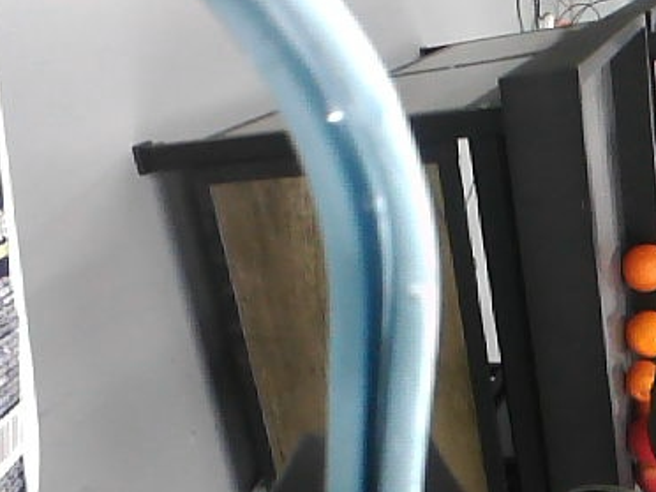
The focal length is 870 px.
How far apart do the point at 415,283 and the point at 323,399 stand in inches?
54.00

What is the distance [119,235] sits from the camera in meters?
1.426

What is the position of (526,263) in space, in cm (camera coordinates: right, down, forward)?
(27.5, 2.4, 119.4)

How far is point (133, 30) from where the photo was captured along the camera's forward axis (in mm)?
1483

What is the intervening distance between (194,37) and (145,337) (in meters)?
0.567

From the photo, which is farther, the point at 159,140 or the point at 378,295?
the point at 159,140

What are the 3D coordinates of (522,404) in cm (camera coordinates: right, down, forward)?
(29.8, 24.3, 131.1)

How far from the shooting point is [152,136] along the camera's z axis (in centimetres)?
151.1

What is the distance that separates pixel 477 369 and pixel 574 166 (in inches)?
15.45

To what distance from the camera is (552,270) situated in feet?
3.825

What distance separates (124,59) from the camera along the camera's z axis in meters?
1.462

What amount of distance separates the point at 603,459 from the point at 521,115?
1.658ft

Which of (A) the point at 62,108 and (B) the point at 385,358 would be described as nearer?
(B) the point at 385,358

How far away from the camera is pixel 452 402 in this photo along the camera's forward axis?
139.6cm

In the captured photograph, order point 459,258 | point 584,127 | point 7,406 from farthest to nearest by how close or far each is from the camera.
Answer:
point 459,258 > point 584,127 > point 7,406

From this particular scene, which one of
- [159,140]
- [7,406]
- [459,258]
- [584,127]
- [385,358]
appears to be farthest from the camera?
[159,140]

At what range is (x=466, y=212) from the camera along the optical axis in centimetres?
126.9

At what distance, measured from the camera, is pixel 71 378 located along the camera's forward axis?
4.326 ft

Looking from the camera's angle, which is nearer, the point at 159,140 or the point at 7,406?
the point at 7,406

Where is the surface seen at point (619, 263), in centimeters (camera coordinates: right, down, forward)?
(54.8, 3.3, 161.2)

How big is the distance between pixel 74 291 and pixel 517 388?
69.0 cm

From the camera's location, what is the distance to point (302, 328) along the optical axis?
1484 mm
